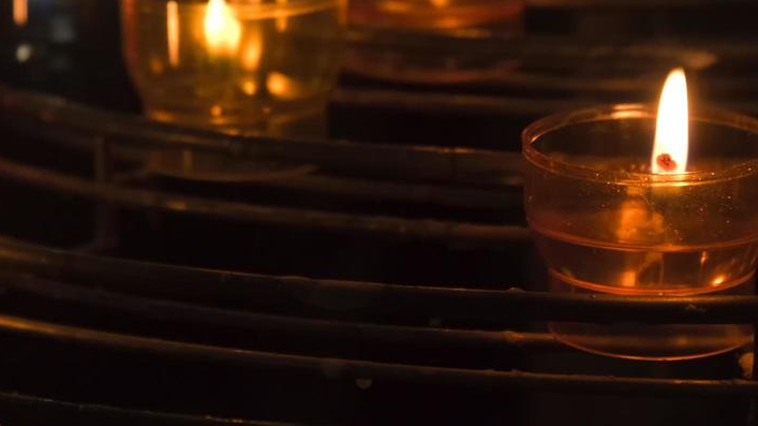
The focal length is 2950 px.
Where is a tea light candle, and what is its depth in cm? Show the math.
Position in the image: (652, 211)
Opposite edges: (614, 107), (699, 353)
Size in the image = sqrt((699 - 614)**2 + (353 - 107)**2) = 260 px
True size ~ 5.0 cm
Depth = focal length * true size / size in the image = 2950 * 5.0 / 260 = 56.7 cm
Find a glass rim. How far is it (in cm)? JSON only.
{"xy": [649, 115], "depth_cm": 60.5}
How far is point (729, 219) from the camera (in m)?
0.57
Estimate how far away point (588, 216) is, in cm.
57.0
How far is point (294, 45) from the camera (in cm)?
63.7
